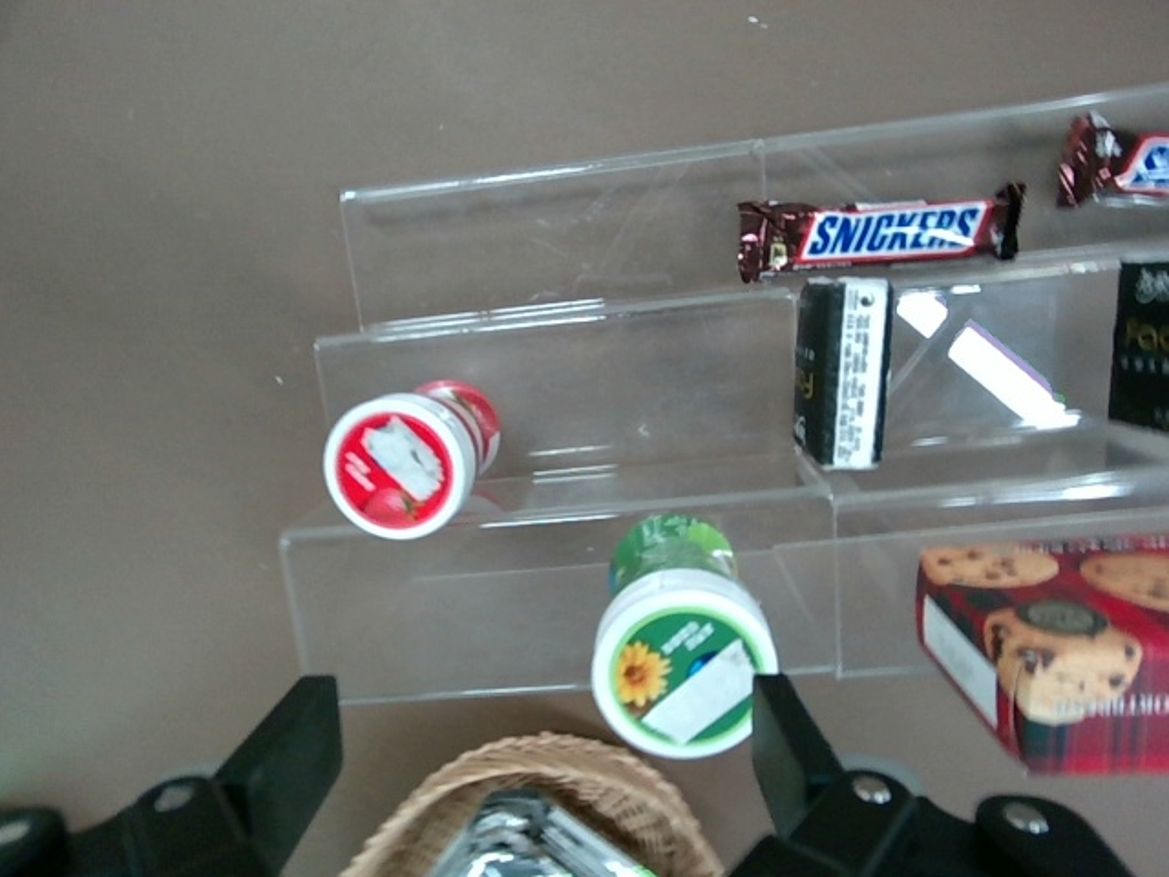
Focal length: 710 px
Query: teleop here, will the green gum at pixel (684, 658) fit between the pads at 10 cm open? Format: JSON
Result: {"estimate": true}
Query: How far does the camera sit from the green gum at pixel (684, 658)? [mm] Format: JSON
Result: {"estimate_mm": 207}
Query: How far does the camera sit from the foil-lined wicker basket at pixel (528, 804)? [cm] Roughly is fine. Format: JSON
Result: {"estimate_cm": 40}
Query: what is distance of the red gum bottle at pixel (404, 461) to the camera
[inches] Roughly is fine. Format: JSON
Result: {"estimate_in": 10}
